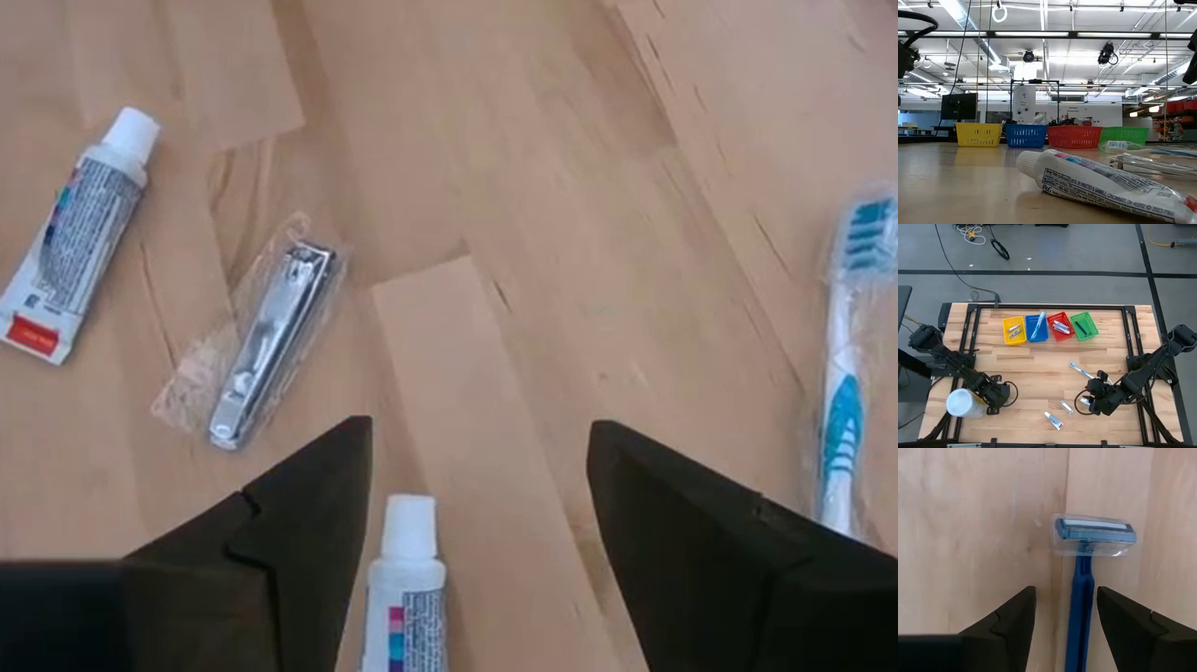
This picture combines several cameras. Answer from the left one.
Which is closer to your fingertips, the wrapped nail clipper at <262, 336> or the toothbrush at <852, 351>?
The wrapped nail clipper
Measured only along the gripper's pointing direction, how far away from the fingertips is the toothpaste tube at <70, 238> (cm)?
13.1 centimetres
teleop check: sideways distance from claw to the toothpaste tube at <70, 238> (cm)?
Left 14.8 centimetres
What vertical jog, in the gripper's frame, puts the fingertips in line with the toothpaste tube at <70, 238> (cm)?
Up 1.0 centimetres
